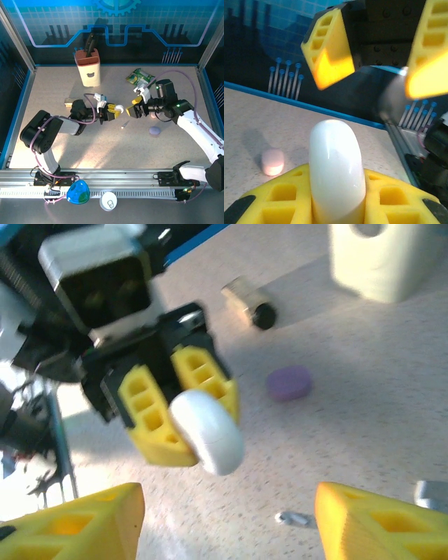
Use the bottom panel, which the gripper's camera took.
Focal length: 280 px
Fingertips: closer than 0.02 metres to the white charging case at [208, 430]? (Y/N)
N

